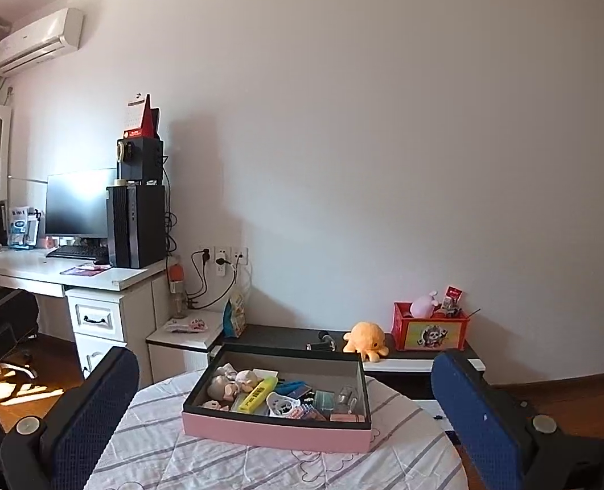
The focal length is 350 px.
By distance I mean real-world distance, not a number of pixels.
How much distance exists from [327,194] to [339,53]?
0.719 metres

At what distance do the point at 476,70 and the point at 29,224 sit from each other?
9.247ft

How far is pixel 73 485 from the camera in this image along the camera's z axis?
2.41 inches

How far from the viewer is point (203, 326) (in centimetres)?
150.8

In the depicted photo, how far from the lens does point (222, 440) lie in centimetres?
46.3

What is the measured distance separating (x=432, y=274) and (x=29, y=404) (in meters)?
2.210

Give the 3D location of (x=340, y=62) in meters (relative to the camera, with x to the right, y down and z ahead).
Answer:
(0.199, -0.897, 1.556)

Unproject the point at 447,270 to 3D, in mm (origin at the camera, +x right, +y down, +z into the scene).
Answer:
(718, 122, 1628)

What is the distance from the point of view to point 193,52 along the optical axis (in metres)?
1.611

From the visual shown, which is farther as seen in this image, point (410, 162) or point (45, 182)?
point (45, 182)

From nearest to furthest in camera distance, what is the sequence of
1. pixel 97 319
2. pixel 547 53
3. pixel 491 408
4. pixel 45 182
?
pixel 491 408 → pixel 97 319 → pixel 547 53 → pixel 45 182

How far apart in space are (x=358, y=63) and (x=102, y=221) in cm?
151.8

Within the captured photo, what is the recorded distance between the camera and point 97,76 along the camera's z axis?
5.498 feet

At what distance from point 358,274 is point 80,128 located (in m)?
1.810

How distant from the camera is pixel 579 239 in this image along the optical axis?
1523 mm

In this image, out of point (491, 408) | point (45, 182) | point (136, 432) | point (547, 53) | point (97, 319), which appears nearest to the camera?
point (491, 408)

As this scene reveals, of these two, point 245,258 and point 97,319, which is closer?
point 97,319

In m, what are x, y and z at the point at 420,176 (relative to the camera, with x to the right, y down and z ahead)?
(0.570, -0.327, 1.589)

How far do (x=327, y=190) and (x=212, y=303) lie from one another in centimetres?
80.4

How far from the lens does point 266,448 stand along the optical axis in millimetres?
457

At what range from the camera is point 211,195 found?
1.693 metres

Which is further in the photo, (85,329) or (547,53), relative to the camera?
(547,53)

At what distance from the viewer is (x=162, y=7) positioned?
158.7 centimetres
